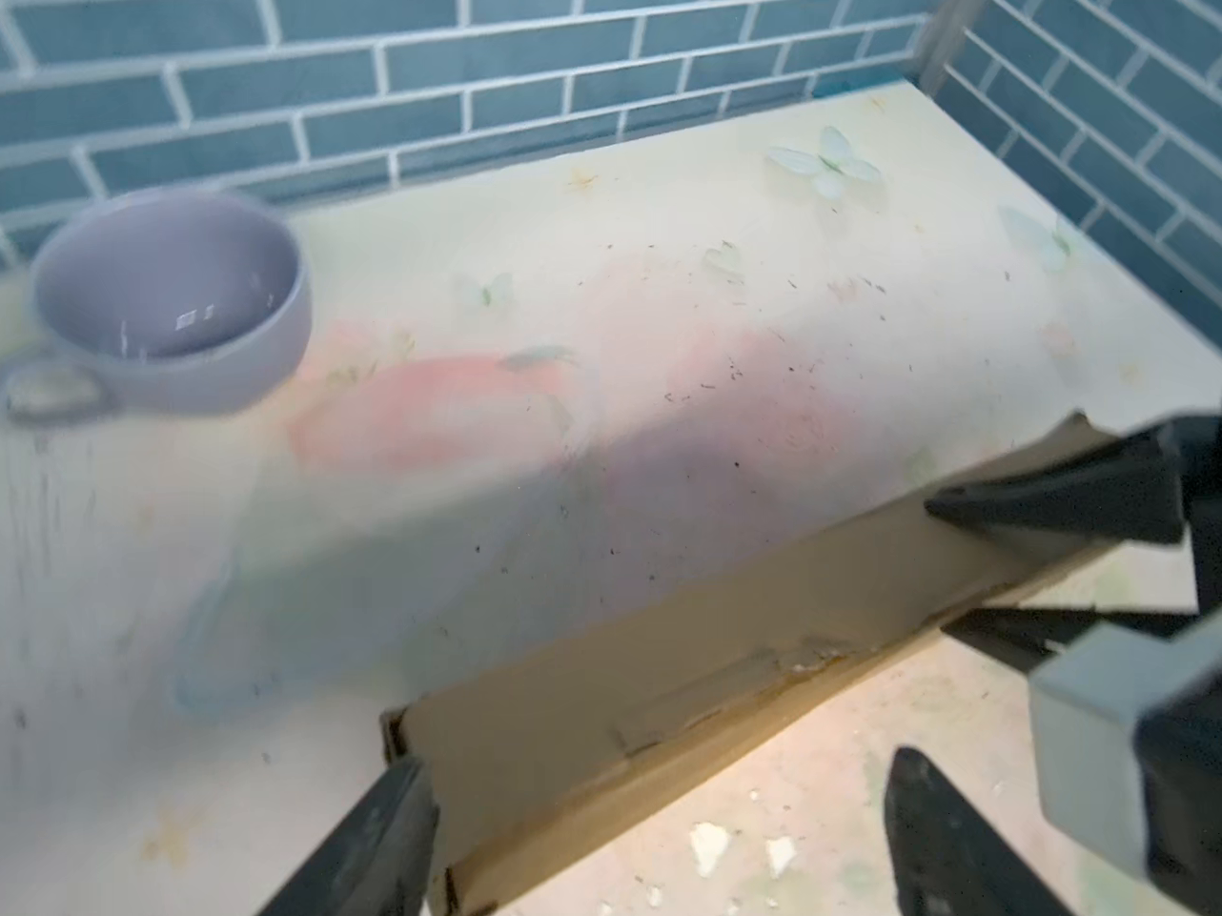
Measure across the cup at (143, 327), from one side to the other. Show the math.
Actual size: about 11.5 cm
Opposite edges: (134, 195), (150, 411)
Size in pixels = sqrt((150 - 134)^2 + (411 - 195)^2) = 217 px
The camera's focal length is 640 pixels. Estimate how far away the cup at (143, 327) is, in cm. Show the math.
Distance = focal length * actual size / size in pixels = 640 * 11.5 / 217 = 33.9 cm
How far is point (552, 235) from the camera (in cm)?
50.5
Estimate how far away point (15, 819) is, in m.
0.264
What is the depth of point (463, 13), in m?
0.463
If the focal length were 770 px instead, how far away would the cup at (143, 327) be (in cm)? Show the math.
Distance = focal length * actual size / size in pixels = 770 * 11.5 / 217 = 40.8 cm
